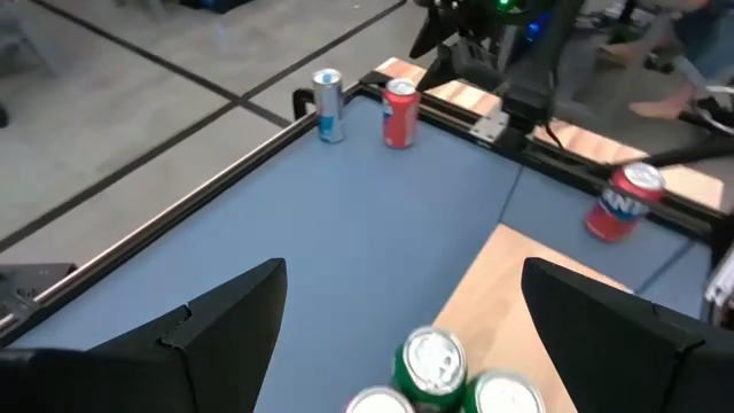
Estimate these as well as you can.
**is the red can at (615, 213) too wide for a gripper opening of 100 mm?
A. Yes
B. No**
B

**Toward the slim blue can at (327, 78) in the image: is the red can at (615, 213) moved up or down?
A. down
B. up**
B

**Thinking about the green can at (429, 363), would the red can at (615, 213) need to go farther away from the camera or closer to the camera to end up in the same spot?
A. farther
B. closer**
B

